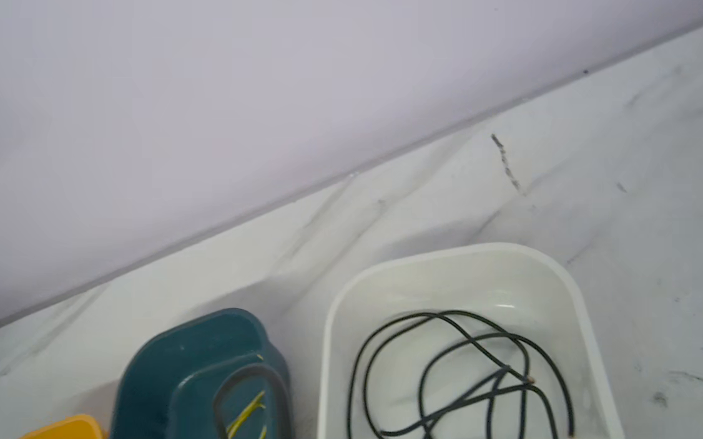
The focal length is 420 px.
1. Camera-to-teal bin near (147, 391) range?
Roughly 365mm from the viewpoint.
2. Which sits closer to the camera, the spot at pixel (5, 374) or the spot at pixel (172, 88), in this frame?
The spot at pixel (172, 88), it seems.
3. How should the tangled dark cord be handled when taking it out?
Lift gently and untangle without yanking
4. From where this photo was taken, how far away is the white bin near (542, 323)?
The white bin near (542, 323) sits about 311mm away.
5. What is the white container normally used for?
Holding or storing small items
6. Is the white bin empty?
No, there is a dark cord coiled inside it.
